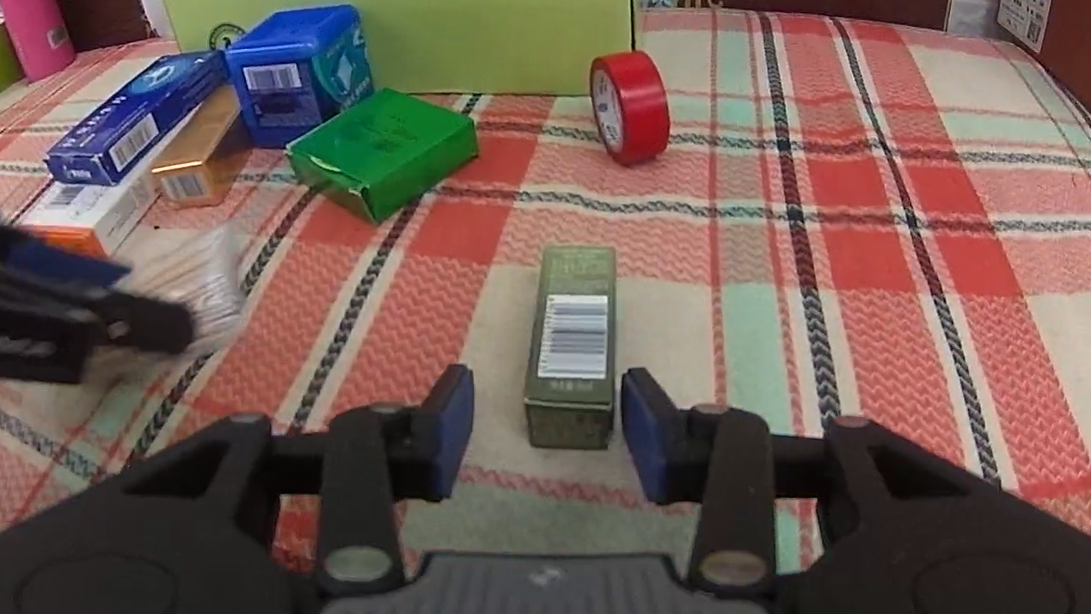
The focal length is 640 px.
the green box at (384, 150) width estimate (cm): 6.7
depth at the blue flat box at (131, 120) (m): 0.271
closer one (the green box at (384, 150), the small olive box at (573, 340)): small olive box
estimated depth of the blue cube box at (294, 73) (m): 0.275
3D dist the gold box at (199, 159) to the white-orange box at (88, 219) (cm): 6.3
